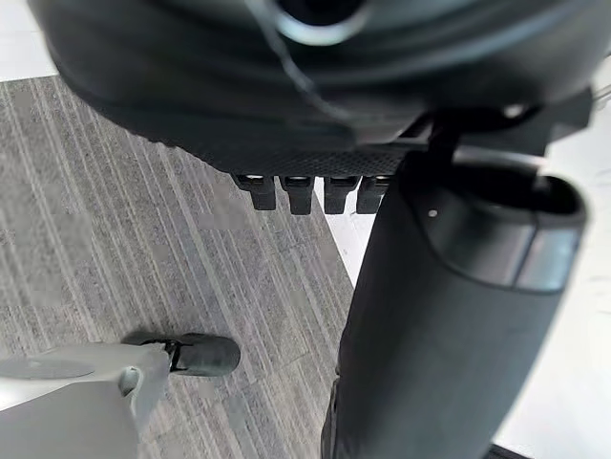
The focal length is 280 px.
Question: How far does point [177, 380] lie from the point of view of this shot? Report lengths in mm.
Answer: About 499 mm.

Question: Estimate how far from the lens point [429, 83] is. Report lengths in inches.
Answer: I'd say 1.7 in.

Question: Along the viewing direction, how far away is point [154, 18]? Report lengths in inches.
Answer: That's 1.5 in.

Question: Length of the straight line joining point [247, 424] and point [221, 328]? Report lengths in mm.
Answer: The distance is about 183 mm.

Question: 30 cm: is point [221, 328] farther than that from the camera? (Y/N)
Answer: Y

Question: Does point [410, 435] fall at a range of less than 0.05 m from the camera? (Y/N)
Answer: N

